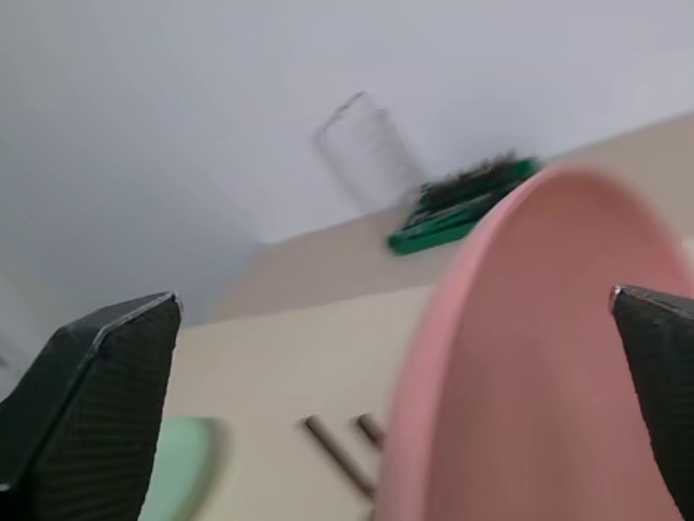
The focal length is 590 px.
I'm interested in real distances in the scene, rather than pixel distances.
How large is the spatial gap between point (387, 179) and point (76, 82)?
51.9 cm

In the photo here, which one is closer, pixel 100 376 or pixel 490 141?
pixel 100 376

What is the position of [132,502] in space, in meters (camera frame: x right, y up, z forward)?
(-0.029, -0.032, 0.077)

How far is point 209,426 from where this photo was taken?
1.986 feet

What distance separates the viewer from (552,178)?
12.1cm

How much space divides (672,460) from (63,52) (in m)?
1.00

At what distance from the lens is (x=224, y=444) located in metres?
0.56

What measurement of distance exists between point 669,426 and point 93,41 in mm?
939

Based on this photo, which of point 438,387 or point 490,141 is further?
point 490,141

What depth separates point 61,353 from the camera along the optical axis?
0.233 ft

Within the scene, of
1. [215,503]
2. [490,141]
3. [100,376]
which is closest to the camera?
[100,376]

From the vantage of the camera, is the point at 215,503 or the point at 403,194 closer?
the point at 215,503

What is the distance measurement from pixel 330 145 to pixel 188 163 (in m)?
0.26

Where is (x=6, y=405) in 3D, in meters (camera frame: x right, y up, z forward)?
(-0.038, -0.016, 0.064)

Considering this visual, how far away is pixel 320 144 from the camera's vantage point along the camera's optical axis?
80.6 cm

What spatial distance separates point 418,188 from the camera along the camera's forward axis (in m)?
0.76

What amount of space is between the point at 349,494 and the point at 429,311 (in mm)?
332

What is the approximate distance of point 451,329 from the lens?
9.5 cm

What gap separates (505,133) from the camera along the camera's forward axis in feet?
2.27

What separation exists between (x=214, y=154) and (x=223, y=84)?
0.12m

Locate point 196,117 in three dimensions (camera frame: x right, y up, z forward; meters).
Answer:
(-0.222, 0.210, 0.866)

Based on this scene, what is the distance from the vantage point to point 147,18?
799 mm

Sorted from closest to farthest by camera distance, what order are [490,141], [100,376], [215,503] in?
[100,376] → [215,503] → [490,141]
